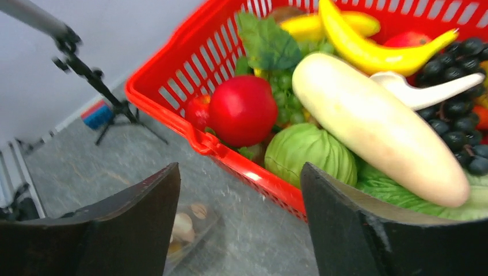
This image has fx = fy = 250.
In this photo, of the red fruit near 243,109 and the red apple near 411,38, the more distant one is the red apple.
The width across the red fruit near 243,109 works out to 76 mm.
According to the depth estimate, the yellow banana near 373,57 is 287 mm from the camera.
